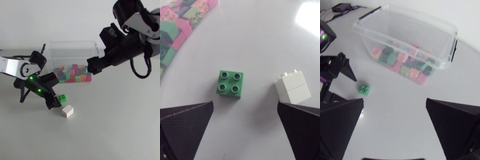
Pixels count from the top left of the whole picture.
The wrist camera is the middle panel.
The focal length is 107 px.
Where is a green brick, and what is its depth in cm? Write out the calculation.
Location: (230, 84)
Endpoints: (228, 96), (231, 71)
Size in the image = sqrt((231 - 228)^2 + (96 - 71)^2) = 25 px
True size: about 3.2 cm
Distance = focal length * true size / size in the image = 107 * 3.2 / 25 = 13.7 cm
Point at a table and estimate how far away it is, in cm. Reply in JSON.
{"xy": [254, 42], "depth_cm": 17.4}
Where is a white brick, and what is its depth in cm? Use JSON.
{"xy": [292, 88], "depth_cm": 12.1}
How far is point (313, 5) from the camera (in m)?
0.233
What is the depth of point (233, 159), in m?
0.119
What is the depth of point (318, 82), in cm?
15.6
